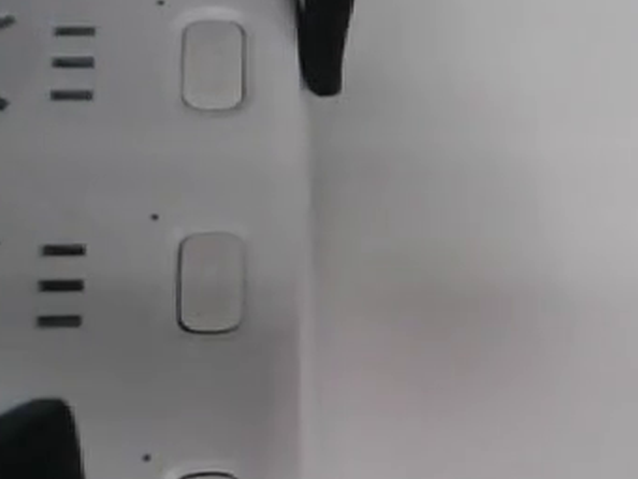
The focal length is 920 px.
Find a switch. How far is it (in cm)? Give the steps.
Position in the image: (212, 274)
Edges: (211, 232), (211, 333)
Span in pixels = 333 - 232 = 101 px
Actual span ≈ 1.8 cm
Distance = focal length · actual span / span in pixels = 920 · 1.8 / 101 = 16.4 cm
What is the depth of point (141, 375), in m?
0.160
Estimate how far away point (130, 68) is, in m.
0.172
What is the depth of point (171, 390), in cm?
16.0
